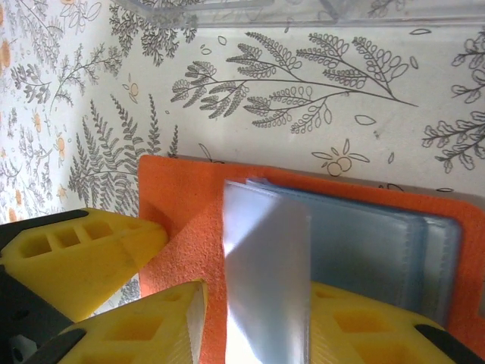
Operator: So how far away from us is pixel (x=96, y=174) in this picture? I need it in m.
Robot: 0.219 m.
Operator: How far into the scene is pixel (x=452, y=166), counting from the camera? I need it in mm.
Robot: Around 81 mm.
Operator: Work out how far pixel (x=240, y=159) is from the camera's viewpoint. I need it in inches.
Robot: Its depth is about 5.1 in.
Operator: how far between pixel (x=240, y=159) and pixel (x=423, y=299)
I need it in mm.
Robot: It comes to 82 mm.
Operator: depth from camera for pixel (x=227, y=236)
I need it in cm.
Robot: I'd estimate 12.2 cm.
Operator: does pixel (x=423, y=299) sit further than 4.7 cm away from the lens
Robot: yes
